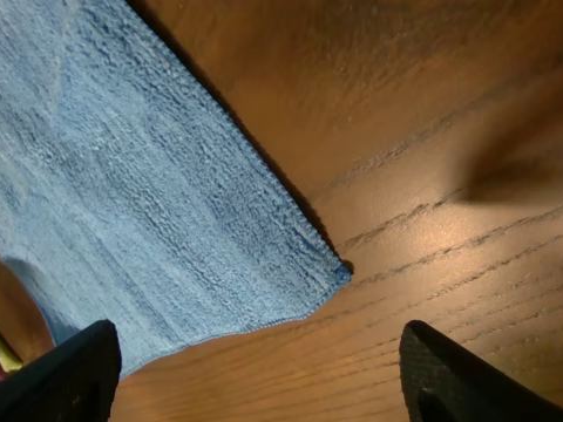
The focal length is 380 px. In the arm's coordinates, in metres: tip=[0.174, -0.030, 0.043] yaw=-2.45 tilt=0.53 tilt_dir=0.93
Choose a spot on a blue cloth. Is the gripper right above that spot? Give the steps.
Blue cloth: pixel (115, 188)
Spot straight below the gripper: (335, 233)
Gap right in the picture ≈ -0.120 m
Gap up in the picture ≈ -0.015 m (as if seen from straight overhead; perspective puts the point's pixel above the landing spot)
Picture right, in the arm's axes = (cos(yaw), sin(yaw)) = (cos(-2.45), sin(-2.45)) = (-0.770, -0.638)
Picture up, in the arm's axes = (-sin(yaw), cos(yaw)) = (0.638, -0.770)
Move = gap right × picture right + gap up × picture up = -0.120 × (-0.770, -0.638) + (-0.015) × (0.638, -0.770) = (0.083, 0.088) m
New position = tip + move = (0.174, -0.030) + (0.083, 0.088) = (0.257, 0.058) m
Distance to move = √(0.083² + 0.088²) = 0.121 m
Lined up (within 0.02 m)? 0.121 ≥ 0.02, so no
